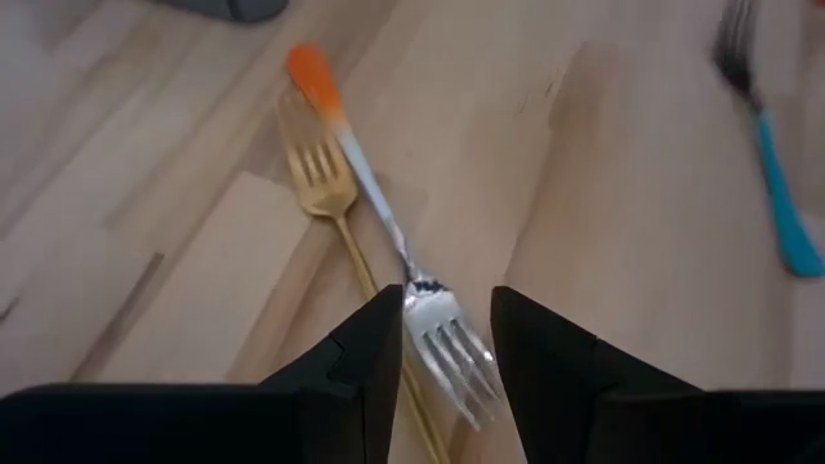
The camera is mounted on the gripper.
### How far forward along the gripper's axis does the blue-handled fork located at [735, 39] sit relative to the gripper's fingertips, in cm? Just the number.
19.4

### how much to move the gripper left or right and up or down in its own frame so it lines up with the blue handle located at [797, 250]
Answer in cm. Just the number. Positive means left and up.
-18.7, -2.5

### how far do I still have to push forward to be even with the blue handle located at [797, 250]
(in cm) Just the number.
10.2

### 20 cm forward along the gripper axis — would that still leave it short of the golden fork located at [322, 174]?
nope

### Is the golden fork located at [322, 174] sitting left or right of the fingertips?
left

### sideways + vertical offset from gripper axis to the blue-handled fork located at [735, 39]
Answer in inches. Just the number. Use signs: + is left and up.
-7.6, 3.3

